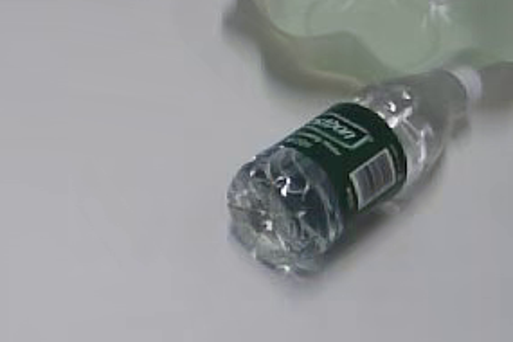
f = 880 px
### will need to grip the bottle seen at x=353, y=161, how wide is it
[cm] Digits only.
5.6

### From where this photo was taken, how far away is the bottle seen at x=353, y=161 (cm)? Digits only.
44.0

